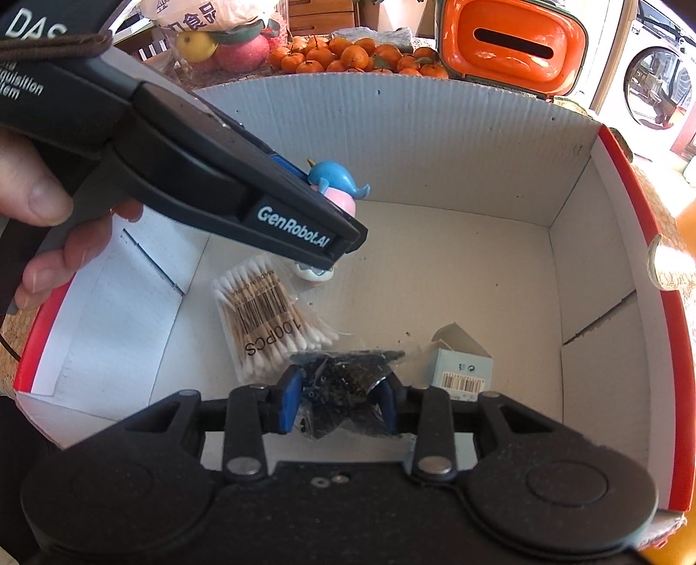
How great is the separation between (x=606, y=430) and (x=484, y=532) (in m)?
0.13

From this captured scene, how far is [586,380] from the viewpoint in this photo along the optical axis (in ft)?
0.46

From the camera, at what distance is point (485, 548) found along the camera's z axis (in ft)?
0.12

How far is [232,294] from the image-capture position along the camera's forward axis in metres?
0.19

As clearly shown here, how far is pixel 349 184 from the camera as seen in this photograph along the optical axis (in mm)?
169

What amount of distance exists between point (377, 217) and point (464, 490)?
0.21 metres

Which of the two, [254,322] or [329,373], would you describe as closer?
[329,373]

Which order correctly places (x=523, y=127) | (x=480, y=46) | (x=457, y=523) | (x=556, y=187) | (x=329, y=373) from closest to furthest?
(x=457, y=523) → (x=329, y=373) → (x=523, y=127) → (x=556, y=187) → (x=480, y=46)

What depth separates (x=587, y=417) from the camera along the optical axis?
0.429 feet

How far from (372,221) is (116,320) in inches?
7.24

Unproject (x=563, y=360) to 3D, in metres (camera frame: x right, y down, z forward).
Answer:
(0.143, 0.040, 0.171)

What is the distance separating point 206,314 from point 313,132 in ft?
0.47

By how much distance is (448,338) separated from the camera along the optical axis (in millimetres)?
170

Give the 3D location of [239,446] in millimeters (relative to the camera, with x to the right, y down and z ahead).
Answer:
(-21, 32, 62)

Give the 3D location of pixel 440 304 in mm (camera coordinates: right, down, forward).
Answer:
(64, 4, 200)

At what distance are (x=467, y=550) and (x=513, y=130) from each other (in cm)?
20.3

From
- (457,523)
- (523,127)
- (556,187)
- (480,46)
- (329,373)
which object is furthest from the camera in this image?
(480,46)

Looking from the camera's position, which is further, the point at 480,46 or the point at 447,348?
the point at 480,46

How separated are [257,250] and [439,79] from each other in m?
0.17

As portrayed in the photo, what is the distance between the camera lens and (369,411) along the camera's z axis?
122 millimetres

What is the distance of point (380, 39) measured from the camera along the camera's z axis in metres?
0.41

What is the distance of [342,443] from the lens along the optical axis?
0.17m
